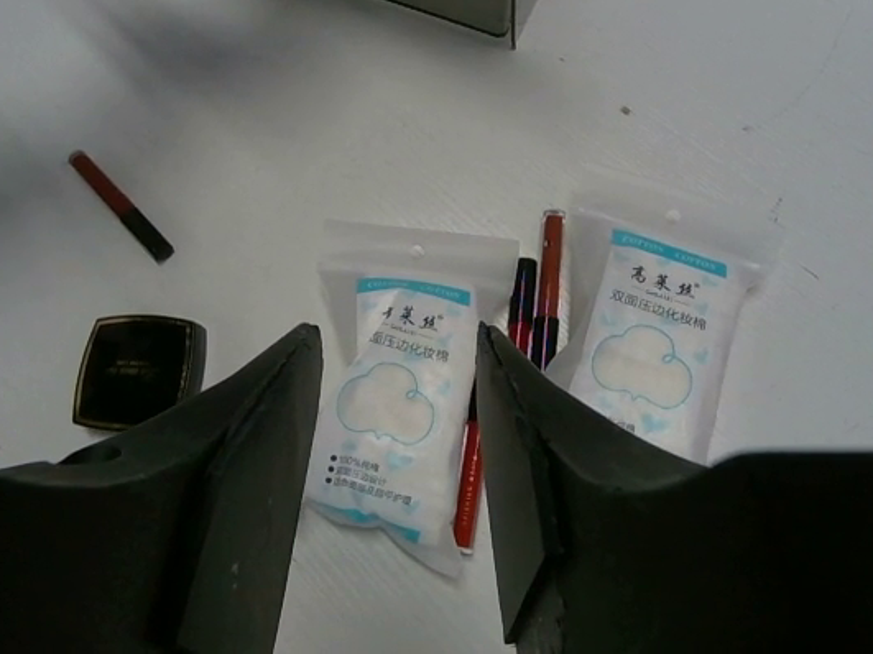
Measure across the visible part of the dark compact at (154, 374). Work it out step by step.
Actual span ~ 6.9 cm
Edge pixels: (81, 367), (201, 380)
Apparent span = sqrt((201 - 81)**2 + (380 - 367)**2) = 121 px
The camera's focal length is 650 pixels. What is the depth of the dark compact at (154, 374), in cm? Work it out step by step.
Distance = focal length * actual span / apparent span = 650 * 6.9 / 121 = 37.1 cm
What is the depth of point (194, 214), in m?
0.41
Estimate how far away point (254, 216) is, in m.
0.41
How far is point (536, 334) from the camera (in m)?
0.35
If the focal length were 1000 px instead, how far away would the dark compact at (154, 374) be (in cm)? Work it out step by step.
Distance = focal length * actual span / apparent span = 1000 * 6.9 / 121 = 57.0 cm
